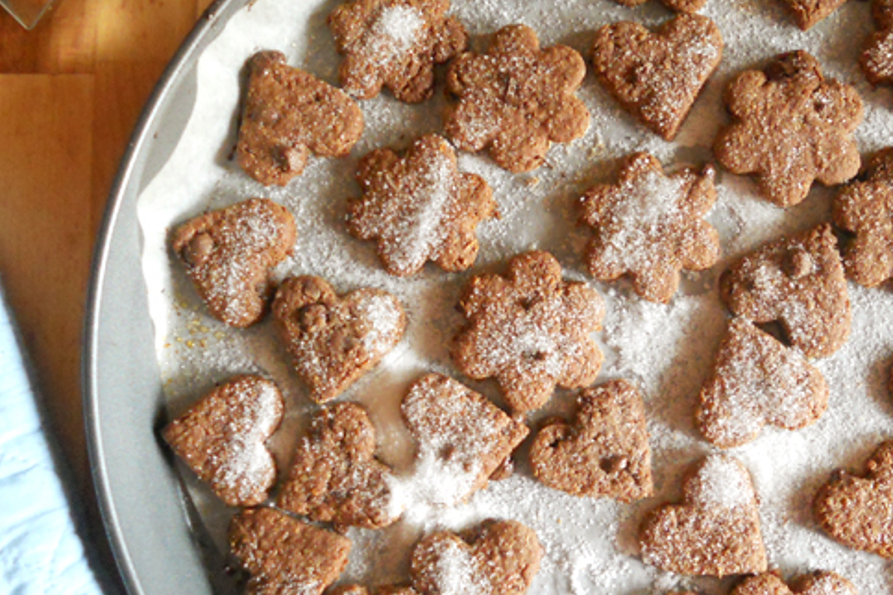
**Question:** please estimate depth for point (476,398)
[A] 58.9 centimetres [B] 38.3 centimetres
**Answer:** B

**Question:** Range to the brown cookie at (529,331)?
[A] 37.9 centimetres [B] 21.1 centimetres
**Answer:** A

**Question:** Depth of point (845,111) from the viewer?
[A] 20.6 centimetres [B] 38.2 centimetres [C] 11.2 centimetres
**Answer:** B

